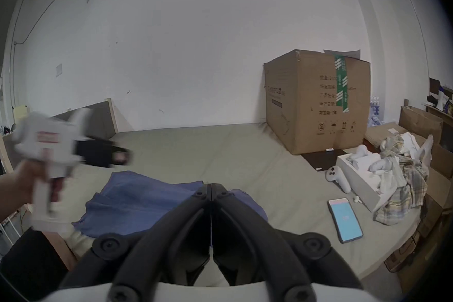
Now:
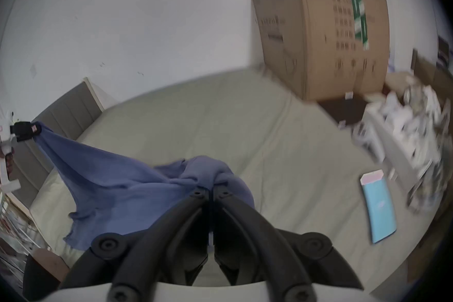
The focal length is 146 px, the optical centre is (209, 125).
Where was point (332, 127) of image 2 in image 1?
[310, 172]
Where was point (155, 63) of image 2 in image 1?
[176, 105]
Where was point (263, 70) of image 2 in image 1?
[264, 128]
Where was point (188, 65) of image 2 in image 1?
[203, 113]
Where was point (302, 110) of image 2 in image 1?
[289, 160]
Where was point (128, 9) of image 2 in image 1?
[164, 53]
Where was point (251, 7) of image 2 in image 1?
[262, 73]
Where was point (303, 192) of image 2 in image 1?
[283, 209]
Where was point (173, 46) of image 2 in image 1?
[194, 95]
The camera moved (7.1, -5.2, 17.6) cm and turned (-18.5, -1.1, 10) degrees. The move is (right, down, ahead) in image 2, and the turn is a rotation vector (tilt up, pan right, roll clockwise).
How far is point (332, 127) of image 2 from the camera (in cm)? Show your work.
In image 1: (310, 172)
Lens distortion: too large to triangulate
Estimated depth ≈ 34.4 cm
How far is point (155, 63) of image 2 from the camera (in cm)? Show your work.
In image 1: (176, 105)
Lens distortion: too large to triangulate
Estimated depth ≈ 98.9 cm
